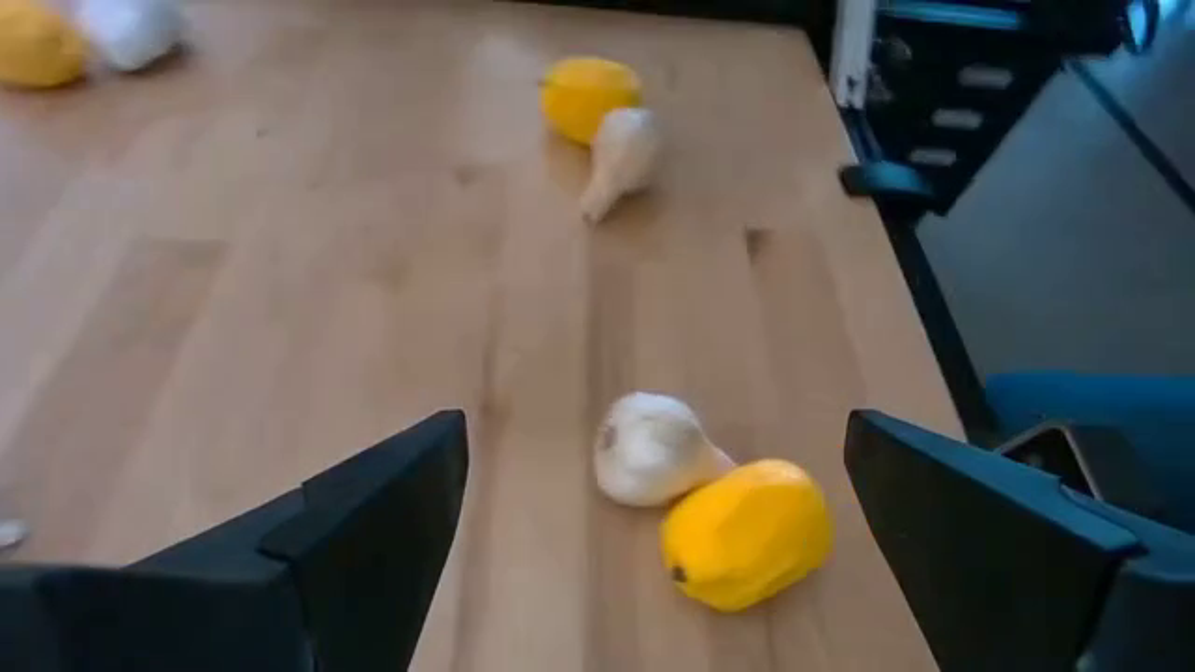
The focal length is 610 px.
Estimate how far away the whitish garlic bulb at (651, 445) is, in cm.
24.6
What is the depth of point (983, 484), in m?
0.076
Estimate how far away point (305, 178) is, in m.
0.348
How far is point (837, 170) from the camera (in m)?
0.402
